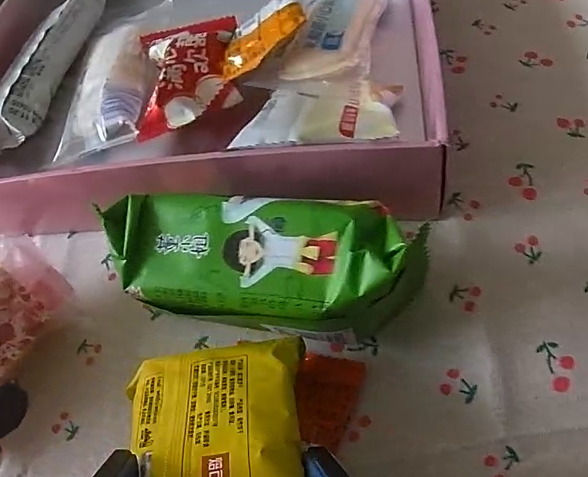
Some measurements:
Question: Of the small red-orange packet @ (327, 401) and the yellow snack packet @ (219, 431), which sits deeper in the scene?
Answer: The small red-orange packet

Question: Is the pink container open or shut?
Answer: It is open, with its contents visible.

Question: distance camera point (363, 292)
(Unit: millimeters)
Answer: 158 mm

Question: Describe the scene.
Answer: A pink box holding several wrapped items sits on a pale cloth with a cherry print. In front of it lies a green packet with a cartoon figure on it. Nearer the camera, a yellow packet is at the gripper, with a red-orange packet partly behind it.

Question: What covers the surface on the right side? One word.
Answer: Tablecloth

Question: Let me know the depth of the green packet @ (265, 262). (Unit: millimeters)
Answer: 170 mm

